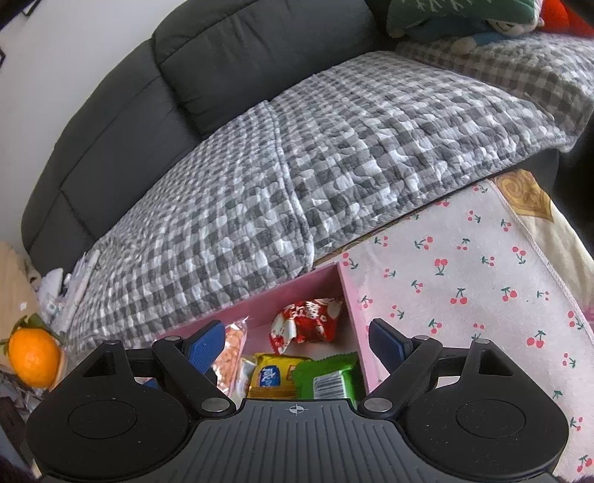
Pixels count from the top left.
The spot at x=280, y=269 has a depth from the camera of 28 centimetres.
Along the optical axis, the spot at x=286, y=135 lies beyond the spot at x=307, y=385 by 21 centimetres.
Comparing how far the spot at x=102, y=120 and the spot at x=439, y=73 are from the camera, the farther is the spot at x=102, y=120.
